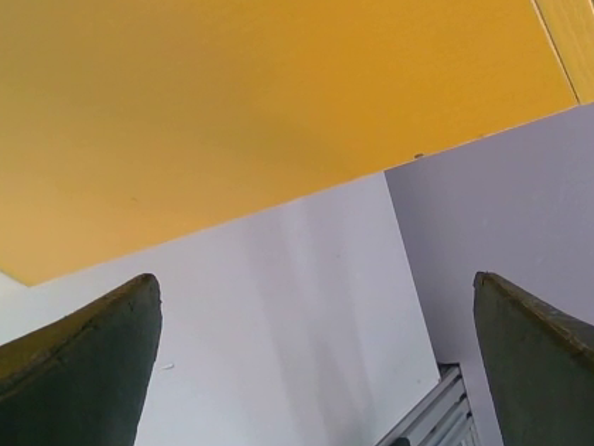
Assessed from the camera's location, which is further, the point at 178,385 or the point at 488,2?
the point at 178,385

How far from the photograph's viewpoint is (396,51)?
0.538 feet

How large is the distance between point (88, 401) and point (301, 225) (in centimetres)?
50.7

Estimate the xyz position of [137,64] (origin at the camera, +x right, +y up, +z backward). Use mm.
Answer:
(-55, 55, -192)

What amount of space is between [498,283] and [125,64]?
0.470 feet

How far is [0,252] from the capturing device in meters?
0.330

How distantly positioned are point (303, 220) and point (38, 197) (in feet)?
1.206

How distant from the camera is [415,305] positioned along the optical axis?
0.779m

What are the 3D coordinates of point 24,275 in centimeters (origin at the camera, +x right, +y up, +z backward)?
(-16.8, -3.2, -34.8)

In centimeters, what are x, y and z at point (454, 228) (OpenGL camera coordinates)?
(23.4, -0.8, -80.5)

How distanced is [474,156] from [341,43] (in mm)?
656

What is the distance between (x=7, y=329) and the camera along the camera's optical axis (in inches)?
13.62

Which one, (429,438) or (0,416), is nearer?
(0,416)

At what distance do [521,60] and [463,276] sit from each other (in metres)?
0.688

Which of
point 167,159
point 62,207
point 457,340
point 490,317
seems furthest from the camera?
point 457,340

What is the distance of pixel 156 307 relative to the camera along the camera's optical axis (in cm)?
15.0

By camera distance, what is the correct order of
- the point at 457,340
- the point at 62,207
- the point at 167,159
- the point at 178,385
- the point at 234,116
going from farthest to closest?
the point at 457,340
the point at 178,385
the point at 62,207
the point at 167,159
the point at 234,116

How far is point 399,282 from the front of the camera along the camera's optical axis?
757 millimetres

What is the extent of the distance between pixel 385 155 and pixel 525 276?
635 mm

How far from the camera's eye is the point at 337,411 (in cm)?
58.2

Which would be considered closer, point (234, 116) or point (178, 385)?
point (234, 116)

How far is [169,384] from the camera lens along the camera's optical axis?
0.427 metres

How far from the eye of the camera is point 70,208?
0.275m
